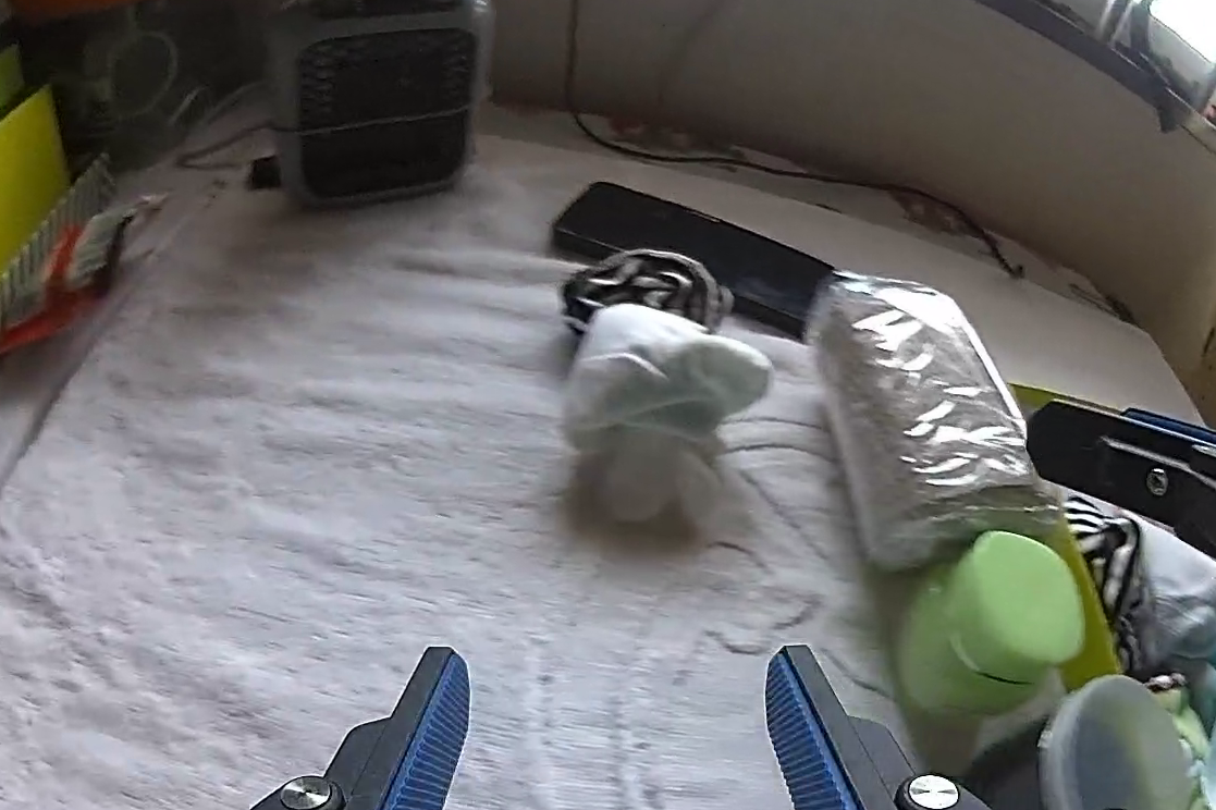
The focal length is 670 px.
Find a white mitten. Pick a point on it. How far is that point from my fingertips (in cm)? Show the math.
Where the fingertips would meet: pixel (611, 663), depth ≈ 13.1 cm
White mitten: pixel (654, 384), depth ≈ 23.4 cm
Forward = object depth − fingertip depth = 23.4 − 13.1 = 10.3 cm
Right of the fingertips ≈ 1.5 cm
Down from the fingertips ≈ -7.1 cm
Straight-line distance = √(forward² + right² + down²) = √(10.3² + 1.5² + (-7.1)²) = 12.6 cm
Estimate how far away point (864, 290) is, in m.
0.268
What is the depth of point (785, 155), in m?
0.502
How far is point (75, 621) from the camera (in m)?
0.177
